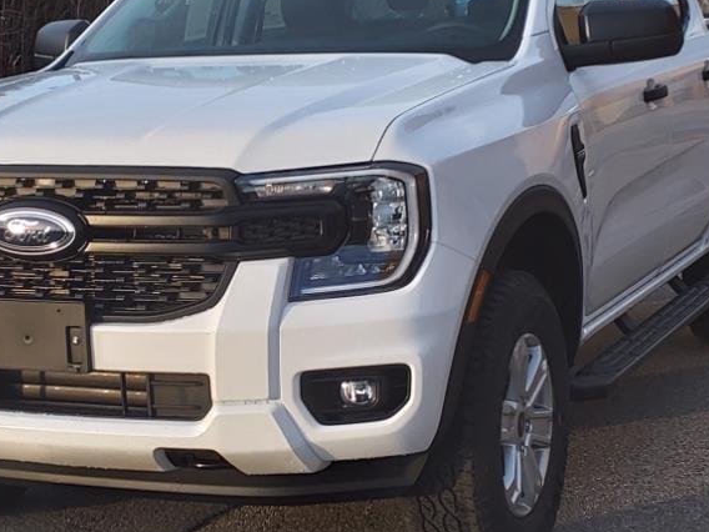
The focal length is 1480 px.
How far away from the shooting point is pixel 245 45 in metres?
4.87

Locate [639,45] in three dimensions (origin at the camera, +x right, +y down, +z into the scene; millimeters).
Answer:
(865, -669, 4582)

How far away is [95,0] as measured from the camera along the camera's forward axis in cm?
1843

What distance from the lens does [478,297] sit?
12.0ft

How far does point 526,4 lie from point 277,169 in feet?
5.08

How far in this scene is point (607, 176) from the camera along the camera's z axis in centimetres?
472

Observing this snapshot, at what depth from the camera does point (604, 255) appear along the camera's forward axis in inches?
187

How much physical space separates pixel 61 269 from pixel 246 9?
1880 millimetres

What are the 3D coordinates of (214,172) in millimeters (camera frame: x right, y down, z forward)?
(-320, -212, 3375)

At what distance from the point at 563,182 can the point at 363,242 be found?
103 centimetres

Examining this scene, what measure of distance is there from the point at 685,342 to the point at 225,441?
3.86 metres

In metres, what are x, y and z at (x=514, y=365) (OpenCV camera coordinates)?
(0.42, 0.26, 3.92)

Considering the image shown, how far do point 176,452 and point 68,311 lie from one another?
0.42 meters

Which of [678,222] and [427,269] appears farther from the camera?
[678,222]

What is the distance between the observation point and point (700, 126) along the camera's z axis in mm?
5798

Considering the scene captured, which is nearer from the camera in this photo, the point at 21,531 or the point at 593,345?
the point at 21,531

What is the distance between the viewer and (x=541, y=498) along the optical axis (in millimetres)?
4097

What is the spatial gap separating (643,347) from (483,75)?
1358 millimetres

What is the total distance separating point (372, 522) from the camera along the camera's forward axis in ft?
14.5

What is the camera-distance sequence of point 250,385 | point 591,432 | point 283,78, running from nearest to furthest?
point 250,385 < point 283,78 < point 591,432

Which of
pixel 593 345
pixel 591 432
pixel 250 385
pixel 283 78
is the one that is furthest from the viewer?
pixel 593 345

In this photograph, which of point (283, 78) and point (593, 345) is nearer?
point (283, 78)

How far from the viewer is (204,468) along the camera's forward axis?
3522 mm
